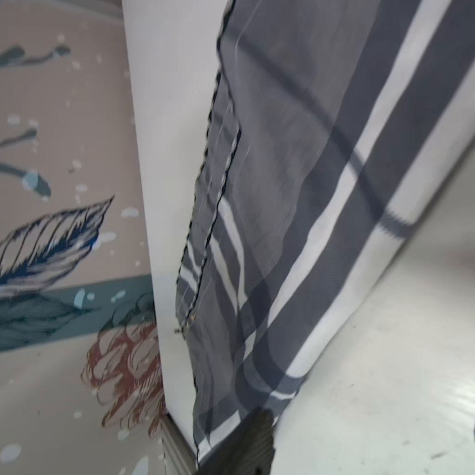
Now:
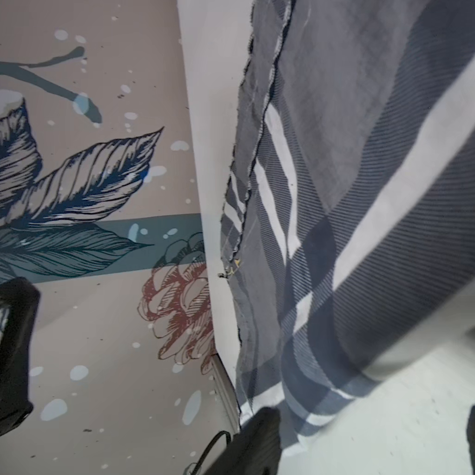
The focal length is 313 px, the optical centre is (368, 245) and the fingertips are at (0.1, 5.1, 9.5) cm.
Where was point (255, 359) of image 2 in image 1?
[211, 399]
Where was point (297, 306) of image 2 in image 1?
[245, 342]
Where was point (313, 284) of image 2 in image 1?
[256, 325]
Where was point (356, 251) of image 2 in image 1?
[280, 301]
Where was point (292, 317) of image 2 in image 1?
[242, 351]
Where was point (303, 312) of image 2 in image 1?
[250, 344]
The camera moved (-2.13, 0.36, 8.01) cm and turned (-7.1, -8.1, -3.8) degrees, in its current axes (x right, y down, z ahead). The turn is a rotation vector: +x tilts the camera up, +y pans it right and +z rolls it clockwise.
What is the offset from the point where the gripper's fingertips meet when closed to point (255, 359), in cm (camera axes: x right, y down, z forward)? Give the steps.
In image 1: (211, 399)
Lens distortion: small, but non-square pixels can throw off triangulation
Depth by eye ≈ 27.8 cm
Right of the camera ≈ -10.1 cm
Down from the camera ≈ 9.4 cm
From the fingertips = (right, down, depth) - fingertips = (-10.1, 9.4, 27.8) - (0.1, 5.1, 9.5) = (-10.2, 4.3, 18.3) cm
Between the fingers? no
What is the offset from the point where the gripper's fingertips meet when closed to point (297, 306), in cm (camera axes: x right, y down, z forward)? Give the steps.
In image 1: (245, 342)
Lens distortion: small, but non-square pixels can throw off triangulation
Depth by eye ≈ 16.4 cm
Right of the camera ≈ -3.7 cm
Down from the camera ≈ 3.0 cm
From the fingertips = (right, down, depth) - fingertips = (-3.7, 3.0, 16.4) - (0.1, 5.1, 9.5) = (-3.8, -2.1, 6.9) cm
Between the fingers? no
